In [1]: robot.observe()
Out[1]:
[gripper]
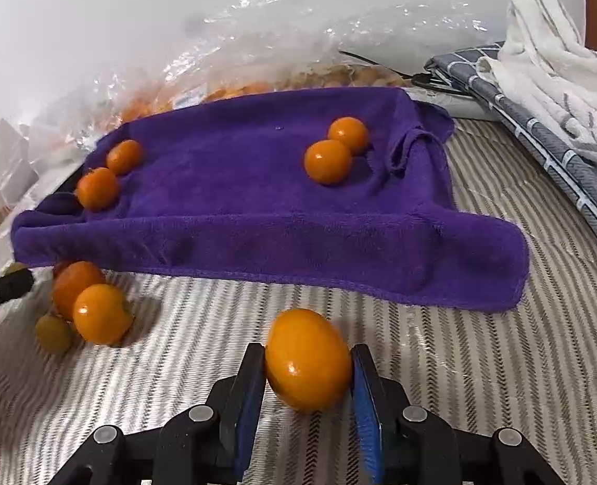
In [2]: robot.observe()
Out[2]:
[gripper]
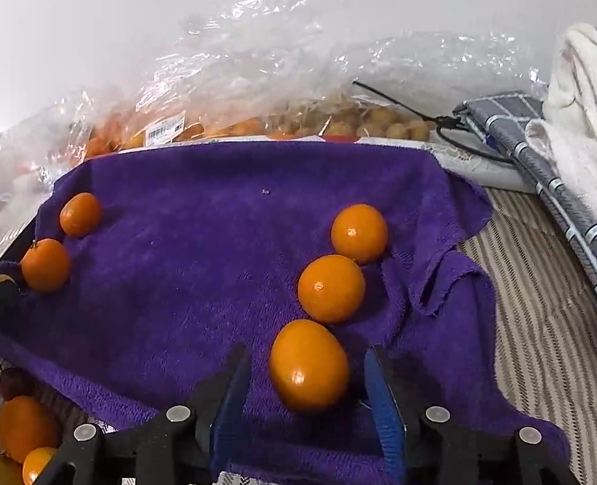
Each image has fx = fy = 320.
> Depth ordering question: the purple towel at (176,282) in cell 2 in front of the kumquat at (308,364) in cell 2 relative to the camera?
No.
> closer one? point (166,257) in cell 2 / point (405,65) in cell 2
Point (166,257) in cell 2 sits closer.
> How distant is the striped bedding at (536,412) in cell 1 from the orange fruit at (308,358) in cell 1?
That's roughly 9.9 centimetres.
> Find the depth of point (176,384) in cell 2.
About 13.3 centimetres.
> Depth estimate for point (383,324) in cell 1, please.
13.7 centimetres or so.
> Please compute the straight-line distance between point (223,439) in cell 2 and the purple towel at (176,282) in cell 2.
Close to 13.2 centimetres.
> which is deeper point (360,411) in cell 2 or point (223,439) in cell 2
Point (360,411) in cell 2 is the more distant one.
